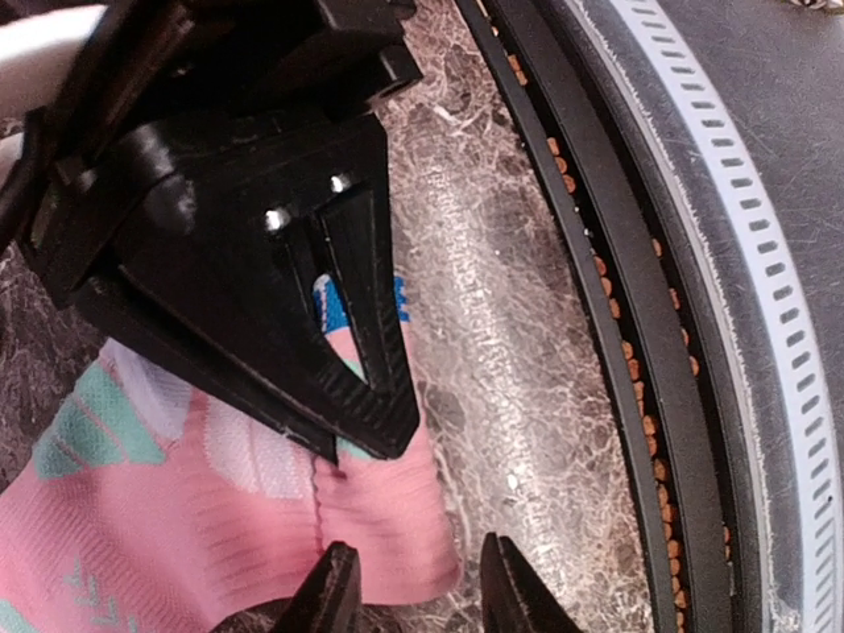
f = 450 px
**3 cm forward along the gripper axis — would that still leave it short of the pink sock?
(a) Yes
(b) No**
b

**Verify: TCP axis passes within 4 cm of the pink sock.
(a) Yes
(b) No**
b

